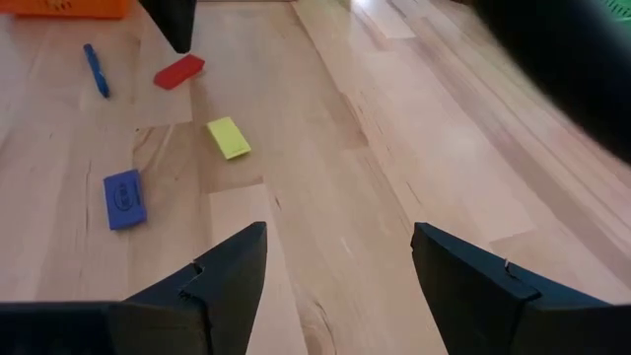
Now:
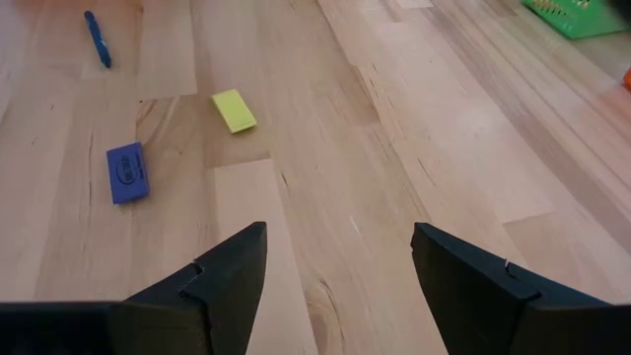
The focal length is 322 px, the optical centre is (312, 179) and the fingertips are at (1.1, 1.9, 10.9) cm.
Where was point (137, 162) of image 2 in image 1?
[134, 188]
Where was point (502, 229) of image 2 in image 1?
[488, 247]
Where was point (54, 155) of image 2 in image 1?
[52, 182]
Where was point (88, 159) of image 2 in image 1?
[85, 186]
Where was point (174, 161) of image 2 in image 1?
[169, 187]
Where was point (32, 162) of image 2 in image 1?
[29, 189]
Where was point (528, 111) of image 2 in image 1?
[509, 135]
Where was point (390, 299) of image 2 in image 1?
[384, 318]
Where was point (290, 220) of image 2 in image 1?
[284, 243]
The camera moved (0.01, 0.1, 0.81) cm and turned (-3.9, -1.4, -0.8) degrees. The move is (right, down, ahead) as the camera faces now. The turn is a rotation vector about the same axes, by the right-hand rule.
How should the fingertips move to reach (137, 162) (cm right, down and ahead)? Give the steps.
Match in image 1: (134, 188)
Lens distortion: small
Corrected for the turn = (134, 188) rotated by (3.9, 1.4, 0.8) degrees = (144, 164)
Disparity in x = 144 − 137 = 7 px, too small to triangulate
Estimated depth ≈ 21.2 cm
Right of the camera ≈ -11.7 cm
Down from the camera ≈ -1.1 cm
Offset = (right, down, depth) − fingertips = (-11.7, -1.1, 21.2) − (1.1, 1.9, 10.9) = (-12.8, -3.0, 10.3) cm
Would closing now pinch that exact spot? no
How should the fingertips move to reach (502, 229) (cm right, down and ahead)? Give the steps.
Match in image 1: (488, 247)
Lens distortion: small
Corrected for the turn = (488, 247) rotated by (3.9, 1.4, 0.8) degrees = (495, 228)
Disparity in x = 495 − 502 = -7 px, too small to triangulate
Estimated depth ≈ 21.1 cm
Right of the camera = (x − centre x) × depth ÷ focal length = (502 − 312) × 21.1 ÷ 322 = 12.5 cm
Down from the camera = (y − centre y) × depth ÷ focal length = (229 − 179) × 21.1 ÷ 322 = 3.3 cm
Offset = (right, down, depth) − fingertips = (12.5, 3.3, 21.1) − (1.1, 1.9, 10.9) = (11.4, 1.4, 10.2) cm
Would closing now pinch that exact spot? no
